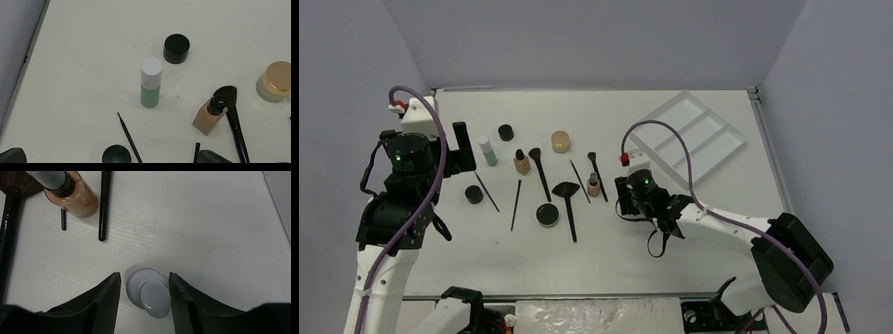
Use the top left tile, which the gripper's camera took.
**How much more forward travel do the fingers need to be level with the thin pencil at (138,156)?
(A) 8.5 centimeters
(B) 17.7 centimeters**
B

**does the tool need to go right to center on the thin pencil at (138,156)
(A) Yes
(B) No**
A

